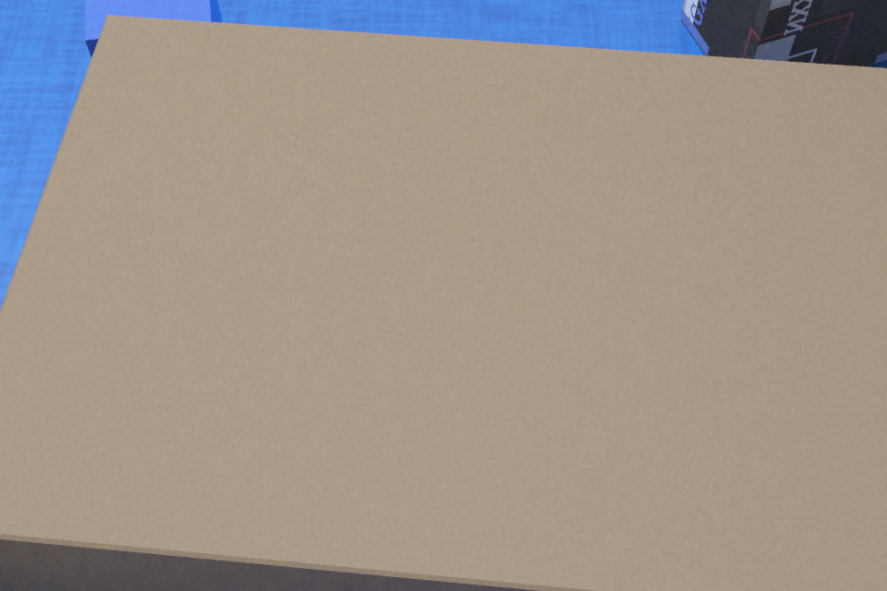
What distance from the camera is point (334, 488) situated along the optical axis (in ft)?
0.762

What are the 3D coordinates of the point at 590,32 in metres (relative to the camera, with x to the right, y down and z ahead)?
(0.047, -0.084, 0.369)

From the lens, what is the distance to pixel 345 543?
22.6cm

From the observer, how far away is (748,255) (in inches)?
10.34

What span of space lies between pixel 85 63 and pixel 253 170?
11.7 centimetres

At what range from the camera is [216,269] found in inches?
10.28

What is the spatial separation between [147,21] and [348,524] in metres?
0.151

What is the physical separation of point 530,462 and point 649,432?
2.5 centimetres

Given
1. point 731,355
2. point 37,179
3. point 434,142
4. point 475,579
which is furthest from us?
point 37,179

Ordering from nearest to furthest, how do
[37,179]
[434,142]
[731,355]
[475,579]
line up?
[475,579], [731,355], [434,142], [37,179]

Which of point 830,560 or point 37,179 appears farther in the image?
point 37,179

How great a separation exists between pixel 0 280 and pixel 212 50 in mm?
88

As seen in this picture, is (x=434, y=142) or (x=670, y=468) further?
(x=434, y=142)

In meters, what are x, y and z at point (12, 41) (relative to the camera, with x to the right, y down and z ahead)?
(-0.137, -0.081, 0.368)

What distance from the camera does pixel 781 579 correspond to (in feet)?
0.727

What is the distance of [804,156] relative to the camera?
0.278 metres

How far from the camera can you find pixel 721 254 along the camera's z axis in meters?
0.263

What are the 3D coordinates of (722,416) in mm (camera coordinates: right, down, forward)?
(58, 25, 241)

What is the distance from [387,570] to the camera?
0.223 m

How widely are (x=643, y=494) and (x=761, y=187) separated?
0.279 feet

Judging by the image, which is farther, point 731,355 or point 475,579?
point 731,355

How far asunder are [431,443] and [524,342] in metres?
0.031

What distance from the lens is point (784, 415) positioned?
0.790 ft
